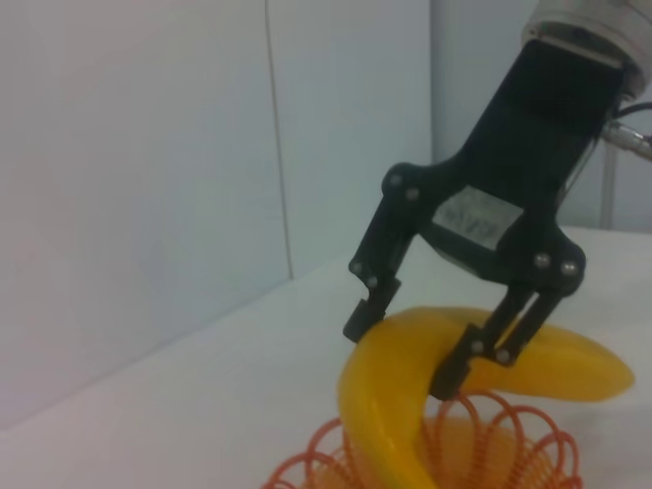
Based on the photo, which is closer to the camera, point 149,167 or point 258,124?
point 149,167

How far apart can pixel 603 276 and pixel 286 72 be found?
390mm

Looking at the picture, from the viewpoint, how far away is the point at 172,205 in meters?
0.532

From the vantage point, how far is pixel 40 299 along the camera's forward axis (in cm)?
44.5

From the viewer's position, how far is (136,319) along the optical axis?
516mm

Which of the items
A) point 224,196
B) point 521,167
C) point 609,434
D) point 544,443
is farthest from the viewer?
point 224,196

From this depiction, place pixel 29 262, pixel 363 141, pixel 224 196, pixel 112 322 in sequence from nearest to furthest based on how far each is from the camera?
pixel 29 262
pixel 112 322
pixel 224 196
pixel 363 141

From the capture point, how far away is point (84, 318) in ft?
1.563

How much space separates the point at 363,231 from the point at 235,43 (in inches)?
12.21

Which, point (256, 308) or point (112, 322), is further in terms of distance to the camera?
point (256, 308)

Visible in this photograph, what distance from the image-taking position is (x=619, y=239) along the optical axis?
774mm

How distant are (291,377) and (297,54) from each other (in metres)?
0.340

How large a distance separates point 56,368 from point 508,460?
0.324m

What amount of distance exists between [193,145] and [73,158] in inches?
4.52

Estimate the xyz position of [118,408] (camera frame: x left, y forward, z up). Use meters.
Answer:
(0.148, 0.461, -0.119)

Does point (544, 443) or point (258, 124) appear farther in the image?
point (258, 124)

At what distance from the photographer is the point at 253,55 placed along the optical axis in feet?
1.933

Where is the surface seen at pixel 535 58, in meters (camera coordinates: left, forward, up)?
(-0.087, 0.252, 0.076)

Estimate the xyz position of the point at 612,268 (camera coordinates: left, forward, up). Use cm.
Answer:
(-31.7, 67.6, -2.3)

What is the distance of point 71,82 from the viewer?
17.44 inches

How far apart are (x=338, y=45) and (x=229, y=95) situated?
0.187 metres

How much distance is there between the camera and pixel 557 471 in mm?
291

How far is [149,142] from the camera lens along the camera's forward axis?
1.653ft
